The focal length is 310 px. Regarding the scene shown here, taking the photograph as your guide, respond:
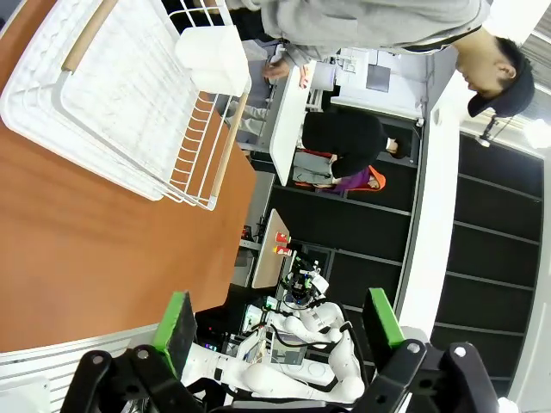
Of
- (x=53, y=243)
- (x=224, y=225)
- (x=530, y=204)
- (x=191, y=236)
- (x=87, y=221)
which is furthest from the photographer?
(x=530, y=204)

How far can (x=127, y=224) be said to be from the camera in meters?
0.551

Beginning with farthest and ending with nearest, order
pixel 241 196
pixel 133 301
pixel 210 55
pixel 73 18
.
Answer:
pixel 241 196
pixel 133 301
pixel 210 55
pixel 73 18

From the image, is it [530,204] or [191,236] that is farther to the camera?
[530,204]

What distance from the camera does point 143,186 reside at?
574mm

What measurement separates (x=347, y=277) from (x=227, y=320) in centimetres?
270.5

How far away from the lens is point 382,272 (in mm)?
4243

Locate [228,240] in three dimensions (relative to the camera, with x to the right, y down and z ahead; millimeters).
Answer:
(-179, 113, 1186)

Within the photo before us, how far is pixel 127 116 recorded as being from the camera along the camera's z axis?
47.8 centimetres

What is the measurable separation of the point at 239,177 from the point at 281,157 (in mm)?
470

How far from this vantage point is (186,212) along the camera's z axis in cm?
79.1

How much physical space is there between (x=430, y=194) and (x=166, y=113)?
434.3 centimetres

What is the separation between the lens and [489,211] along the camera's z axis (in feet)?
13.023

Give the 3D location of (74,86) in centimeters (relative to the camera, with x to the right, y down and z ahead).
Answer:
(-27.6, -17.1, 34.2)

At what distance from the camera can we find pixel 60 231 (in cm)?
37.9

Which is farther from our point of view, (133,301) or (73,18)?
(133,301)

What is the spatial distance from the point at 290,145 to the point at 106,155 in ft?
4.426

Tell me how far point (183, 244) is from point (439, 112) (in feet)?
15.434

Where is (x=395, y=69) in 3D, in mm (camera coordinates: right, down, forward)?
(1955, -2307, 4460)

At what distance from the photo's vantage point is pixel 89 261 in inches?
17.80

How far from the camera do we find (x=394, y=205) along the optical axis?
4391 millimetres

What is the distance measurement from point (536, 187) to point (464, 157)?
59.04 inches

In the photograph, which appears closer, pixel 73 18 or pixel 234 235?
pixel 73 18
